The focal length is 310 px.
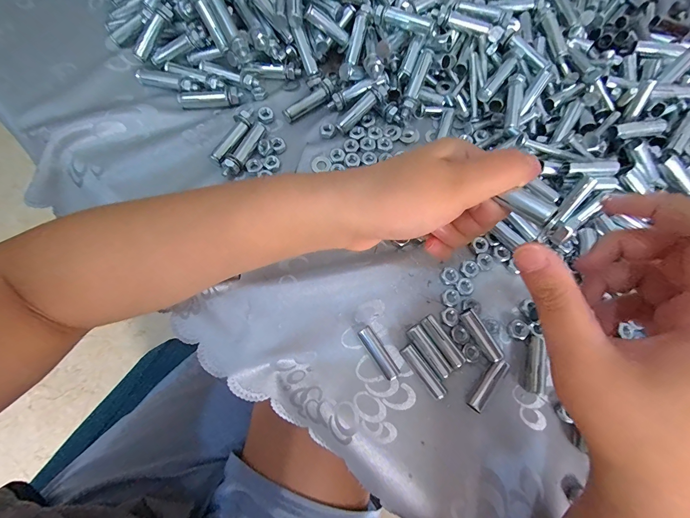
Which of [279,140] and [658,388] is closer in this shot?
[658,388]

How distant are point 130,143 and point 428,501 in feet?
1.150

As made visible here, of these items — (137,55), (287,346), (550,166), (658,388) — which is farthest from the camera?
(137,55)

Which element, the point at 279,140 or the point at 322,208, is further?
the point at 279,140

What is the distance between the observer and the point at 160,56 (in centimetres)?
28.0

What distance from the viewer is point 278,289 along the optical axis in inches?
9.17

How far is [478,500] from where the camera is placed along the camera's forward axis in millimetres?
202

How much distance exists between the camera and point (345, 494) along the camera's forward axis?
295 mm

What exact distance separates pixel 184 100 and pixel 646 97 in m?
0.377

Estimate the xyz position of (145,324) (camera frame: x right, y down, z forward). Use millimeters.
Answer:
(-589, 193, 926)

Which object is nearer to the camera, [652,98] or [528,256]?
[528,256]

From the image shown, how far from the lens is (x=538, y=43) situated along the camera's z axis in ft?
0.923

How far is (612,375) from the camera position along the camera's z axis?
127 millimetres

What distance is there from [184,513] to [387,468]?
21.5 centimetres

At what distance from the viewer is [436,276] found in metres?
0.243

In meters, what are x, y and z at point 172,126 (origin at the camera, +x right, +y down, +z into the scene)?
(-0.148, -0.114, 0.270)

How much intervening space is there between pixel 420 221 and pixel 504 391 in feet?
0.495

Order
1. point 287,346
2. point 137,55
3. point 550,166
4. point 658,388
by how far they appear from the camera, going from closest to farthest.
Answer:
point 658,388 < point 287,346 < point 550,166 < point 137,55

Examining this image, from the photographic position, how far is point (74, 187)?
0.260 metres

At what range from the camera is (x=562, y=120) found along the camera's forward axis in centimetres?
26.5

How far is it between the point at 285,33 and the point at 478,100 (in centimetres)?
17.7

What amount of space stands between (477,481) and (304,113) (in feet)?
1.014

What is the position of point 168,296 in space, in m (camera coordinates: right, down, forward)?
(-0.120, 0.026, 0.214)
